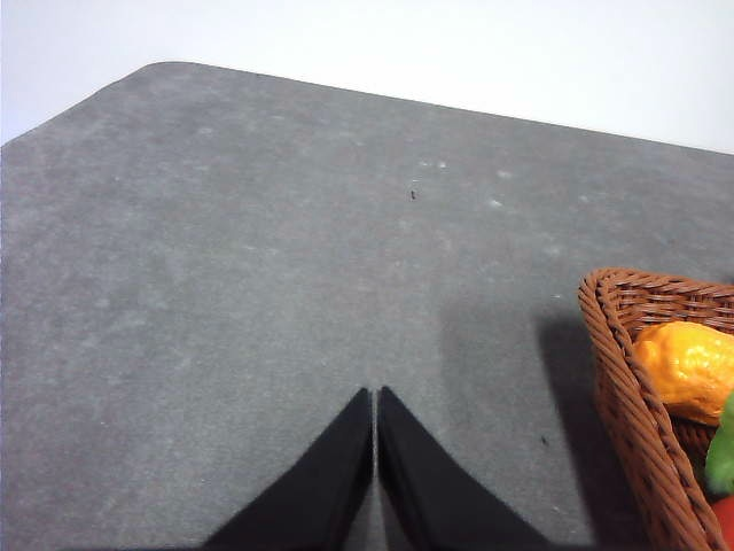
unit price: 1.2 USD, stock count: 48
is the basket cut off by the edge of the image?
Yes, on the right side.
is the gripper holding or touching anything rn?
It doesn't appear to be holding anything.
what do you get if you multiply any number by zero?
You always get zero.
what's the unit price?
1.2 USD
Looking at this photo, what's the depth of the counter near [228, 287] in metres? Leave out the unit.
0.333
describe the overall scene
A mostly empty dark grey surface with a plain pale background behind it. On the right, a brown woven basket is partly in view with orange, green and red items inside. Dark gripper fingers poke in at the bottom of the frame.
